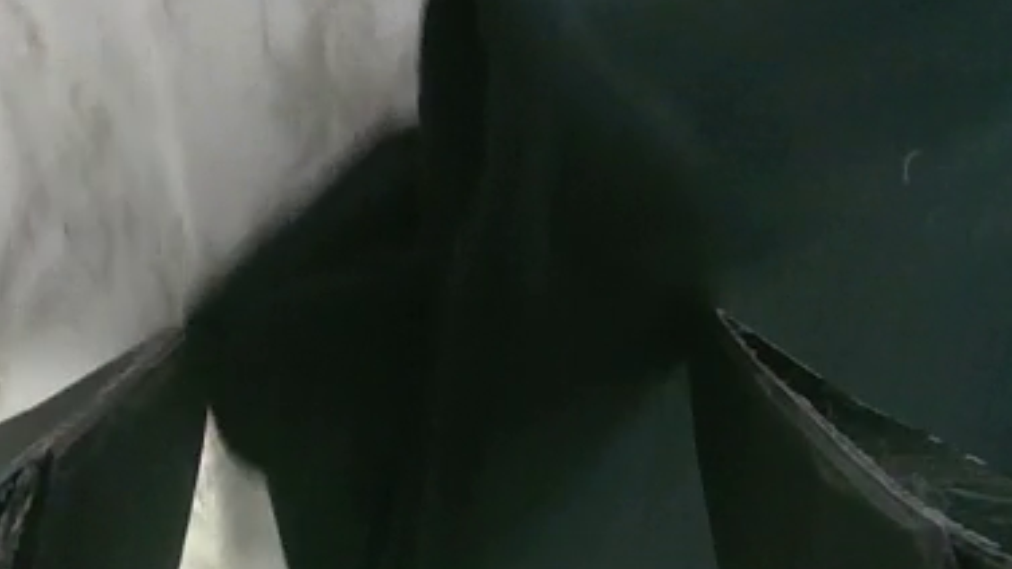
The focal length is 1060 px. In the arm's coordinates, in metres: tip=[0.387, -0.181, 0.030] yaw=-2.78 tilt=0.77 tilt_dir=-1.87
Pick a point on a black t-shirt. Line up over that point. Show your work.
Black t-shirt: pixel (522, 240)
Where the gripper would land: (413, 327)
Gap right in the picture ≈ 0.016 m
Gap up in the picture ≈ 0.012 m
Picture right, in the arm's axes = (cos(yaw), sin(yaw)) = (cos(-2.78), sin(-2.78)) = (-0.935, -0.354)
Picture up, in the arm's axes = (-sin(yaw), cos(yaw)) = (0.354, -0.935)
Move = gap right × picture right + gap up × picture up = 0.016 × (-0.935, -0.354) + 0.012 × (0.354, -0.935) = (-0.011, -0.017) m
New position = tip + move = (0.387, -0.181) + (-0.011, -0.017) = (0.376, -0.198) m
Length of the move = √((-0.011)² + (-0.017)²) = 0.02025 m
Lined up to begin with (within 0.02 m)? 0.02025 ≥ 0.02, so no
